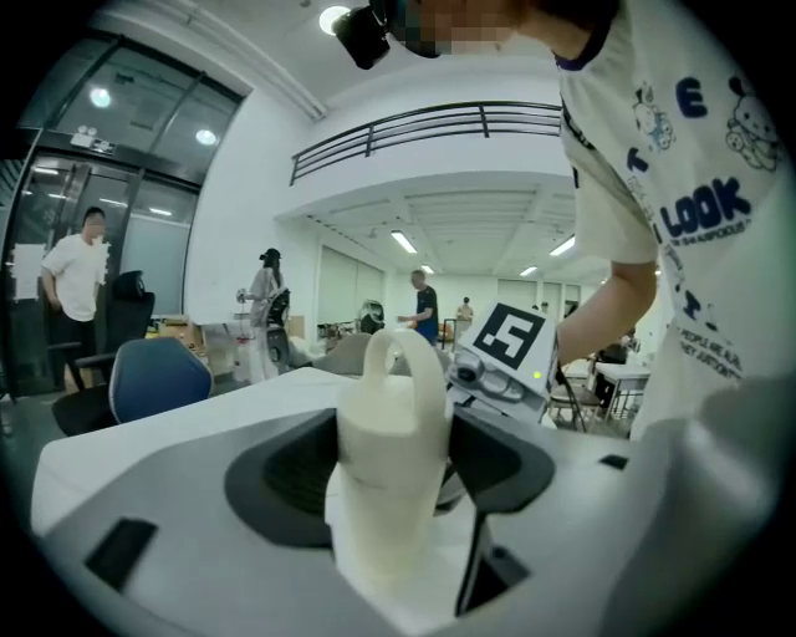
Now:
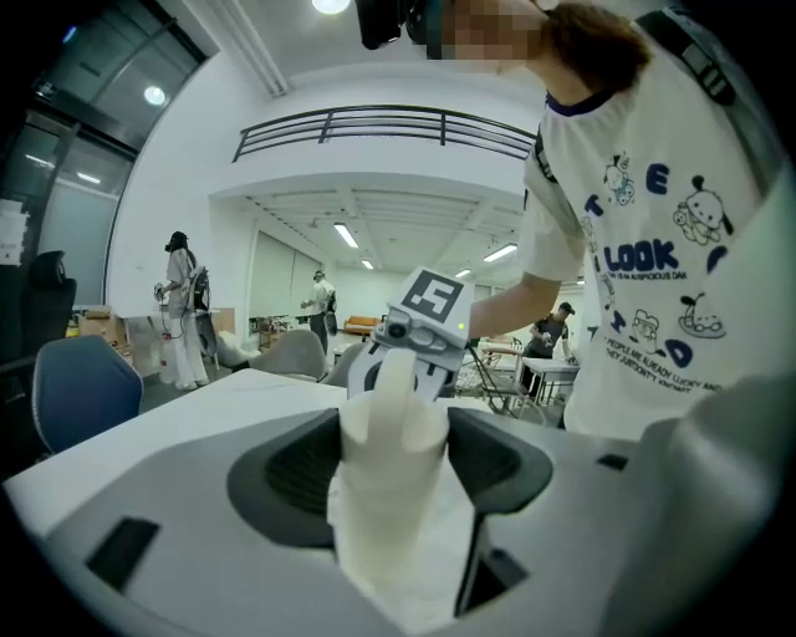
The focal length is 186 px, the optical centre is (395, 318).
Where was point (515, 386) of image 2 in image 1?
[587, 396]
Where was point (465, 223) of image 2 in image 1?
[525, 215]
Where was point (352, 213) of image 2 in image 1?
[407, 219]
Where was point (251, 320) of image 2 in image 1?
[320, 326]
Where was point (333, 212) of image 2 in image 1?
[389, 220]
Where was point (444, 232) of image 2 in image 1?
[503, 227]
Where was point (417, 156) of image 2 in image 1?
[462, 153]
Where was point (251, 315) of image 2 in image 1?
[319, 322]
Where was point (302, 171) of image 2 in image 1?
[354, 185]
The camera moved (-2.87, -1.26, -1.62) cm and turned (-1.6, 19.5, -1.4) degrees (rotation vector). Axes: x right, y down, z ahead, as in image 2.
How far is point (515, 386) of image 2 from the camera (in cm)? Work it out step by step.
Match in image 1: (587, 396)
Lens distortion: too large to triangulate
Estimated depth ≈ 127.5 cm
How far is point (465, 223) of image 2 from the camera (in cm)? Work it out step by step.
Match in image 1: (525, 215)
Lens distortion: too large to triangulate
Estimated depth ≈ 294.8 cm
